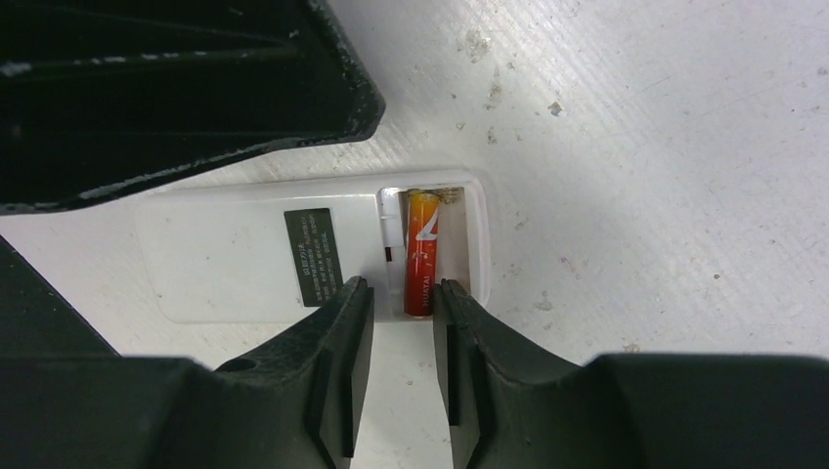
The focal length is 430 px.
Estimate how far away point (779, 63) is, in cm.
12.6
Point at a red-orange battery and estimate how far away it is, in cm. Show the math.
Pixel: (421, 248)
Endpoints: (419, 317), (424, 193)
Apparent span = sqrt((424 - 419)**2 + (317 - 193)**2) = 124 px
True span ~ 4.4 cm
Depth = focal length * true span / apparent span = 430 * 4.4 / 124 = 15.3 cm
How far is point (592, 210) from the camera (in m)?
0.148
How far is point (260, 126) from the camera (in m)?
0.091
